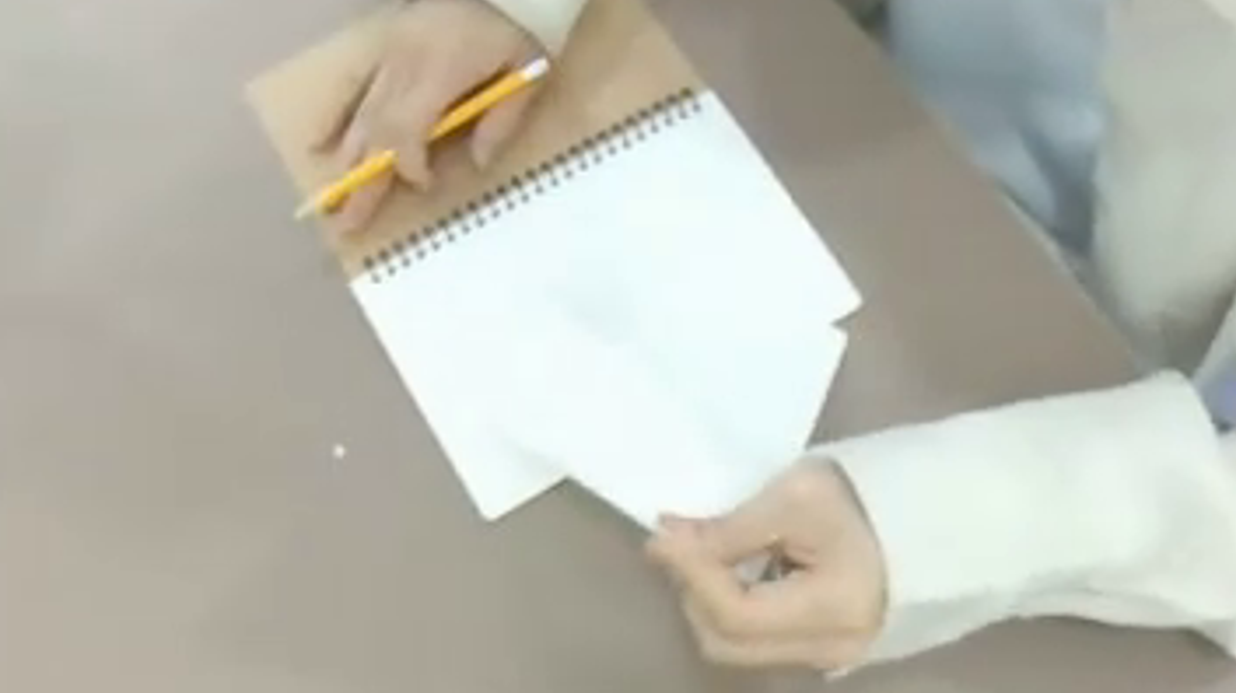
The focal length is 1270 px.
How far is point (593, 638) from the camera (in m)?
0.56
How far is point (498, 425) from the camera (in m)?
0.58
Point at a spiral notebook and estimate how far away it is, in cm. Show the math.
Pixel: (603, 309)
Endpoints: (429, 422), (765, 163)
Size in pixels = sqrt((765 - 429)**2 + (422 - 163)**2) = 424 px
True size ~ 20.9 cm
Distance from the camera = focal length * true size / size in pixels = 1270 * 20.9 / 424 = 62.6 cm
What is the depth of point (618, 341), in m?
0.59
